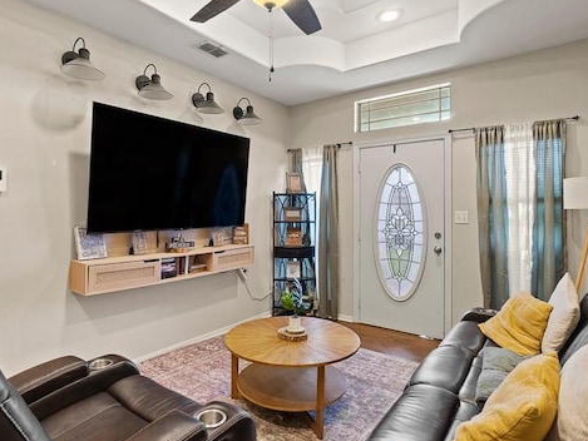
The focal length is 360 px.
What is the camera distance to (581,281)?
3.05 meters

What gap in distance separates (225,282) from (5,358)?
2.11 m

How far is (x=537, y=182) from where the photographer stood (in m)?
3.42

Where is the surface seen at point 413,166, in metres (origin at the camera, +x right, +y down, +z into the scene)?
(1.32, -0.61, 4.15)

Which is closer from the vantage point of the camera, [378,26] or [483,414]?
[483,414]

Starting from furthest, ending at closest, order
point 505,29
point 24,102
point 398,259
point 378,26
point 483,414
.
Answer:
point 398,259 > point 378,26 > point 505,29 > point 24,102 > point 483,414

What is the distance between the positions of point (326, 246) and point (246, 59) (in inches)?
94.1

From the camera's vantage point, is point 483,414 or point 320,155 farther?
point 320,155

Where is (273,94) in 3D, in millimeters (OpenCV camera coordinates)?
(-264, -1593, 4603)

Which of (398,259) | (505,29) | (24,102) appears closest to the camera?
(24,102)

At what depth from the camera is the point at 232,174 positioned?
3.89 m

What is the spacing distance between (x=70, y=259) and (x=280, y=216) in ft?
8.28

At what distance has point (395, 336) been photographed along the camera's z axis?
160 inches

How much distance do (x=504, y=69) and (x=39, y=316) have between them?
460cm

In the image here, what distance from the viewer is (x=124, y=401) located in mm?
1617

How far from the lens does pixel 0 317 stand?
2392mm

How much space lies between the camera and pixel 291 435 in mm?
2207

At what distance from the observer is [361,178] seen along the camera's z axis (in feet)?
14.7

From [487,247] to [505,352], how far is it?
169 centimetres

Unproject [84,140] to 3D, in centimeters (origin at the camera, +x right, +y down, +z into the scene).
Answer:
(-171, -65, 286)

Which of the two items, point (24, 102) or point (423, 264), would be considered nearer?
point (24, 102)

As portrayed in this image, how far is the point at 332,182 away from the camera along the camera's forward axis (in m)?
4.64

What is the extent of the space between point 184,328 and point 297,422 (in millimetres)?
1759
